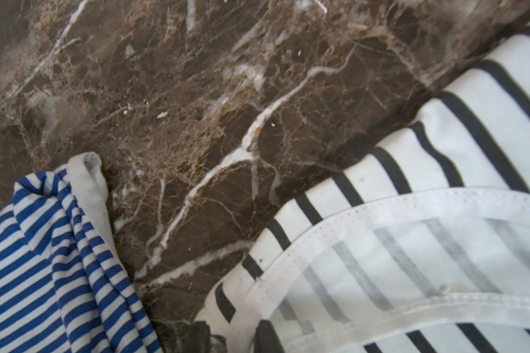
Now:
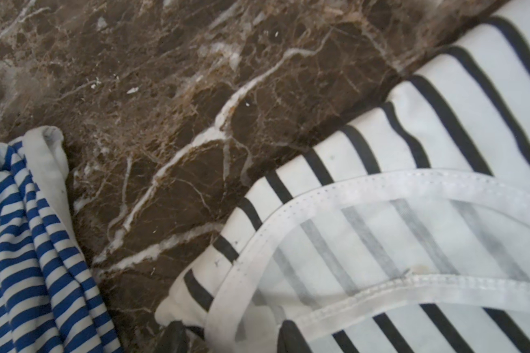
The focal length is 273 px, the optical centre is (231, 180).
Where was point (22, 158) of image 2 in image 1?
[67, 185]
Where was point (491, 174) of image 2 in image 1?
[529, 192]
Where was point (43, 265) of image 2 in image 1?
[92, 283]
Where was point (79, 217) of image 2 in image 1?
[120, 236]
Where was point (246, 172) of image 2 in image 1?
[274, 192]
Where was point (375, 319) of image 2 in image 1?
[409, 335]
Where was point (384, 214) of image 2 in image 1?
[416, 232]
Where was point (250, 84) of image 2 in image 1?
[275, 104]
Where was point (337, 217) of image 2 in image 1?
[368, 237]
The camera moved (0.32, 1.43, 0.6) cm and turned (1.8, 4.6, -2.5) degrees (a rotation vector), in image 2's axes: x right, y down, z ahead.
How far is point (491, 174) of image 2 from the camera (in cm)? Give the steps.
Match in image 1: (529, 192)
Lens distortion: small
Without the rotation = (529, 192) rotated by (-1.8, -4.6, 2.5) degrees = (484, 211)
Disparity in y = 211 - 174 = 37 px
Pixels from centre = 211 - 180 = 31 px
Depth = (focal length * move down - pixels from centre * move ahead) / disparity = (273 * 1.43 - 31 * 0.6) / 37 = (390.39 - 18.6) / 37 = 371.79 / 37 = 10.0 cm
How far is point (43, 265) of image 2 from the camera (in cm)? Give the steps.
Match in image 1: (92, 283)
Lens distortion: small, but non-square pixels can throw off triangulation
Depth ~ 13.7 cm
